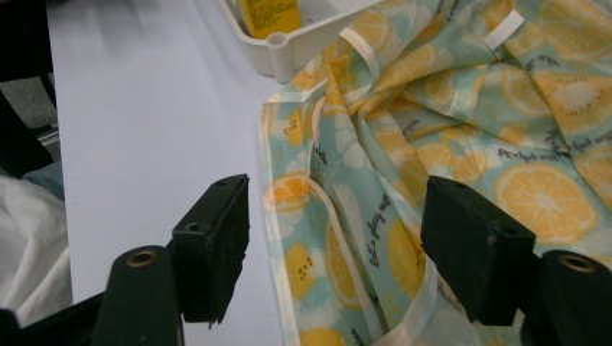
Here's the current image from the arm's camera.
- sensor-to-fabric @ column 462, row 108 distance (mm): 200
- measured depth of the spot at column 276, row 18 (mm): 250
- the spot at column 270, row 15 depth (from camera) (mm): 246
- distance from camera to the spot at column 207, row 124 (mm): 243
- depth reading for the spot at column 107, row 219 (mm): 210
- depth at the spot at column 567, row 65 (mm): 203
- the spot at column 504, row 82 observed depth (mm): 201
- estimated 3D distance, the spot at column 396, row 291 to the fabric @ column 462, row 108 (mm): 134
